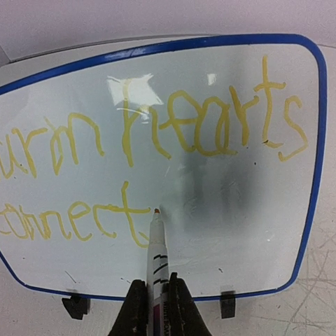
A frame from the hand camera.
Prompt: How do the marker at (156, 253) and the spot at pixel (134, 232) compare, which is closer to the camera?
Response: The marker at (156, 253)

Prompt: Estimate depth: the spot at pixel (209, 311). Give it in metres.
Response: 0.215 m

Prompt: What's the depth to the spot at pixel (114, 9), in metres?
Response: 0.465 m

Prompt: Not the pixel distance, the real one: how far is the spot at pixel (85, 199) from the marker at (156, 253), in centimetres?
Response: 7.9 cm

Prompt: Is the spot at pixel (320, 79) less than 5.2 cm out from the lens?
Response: No

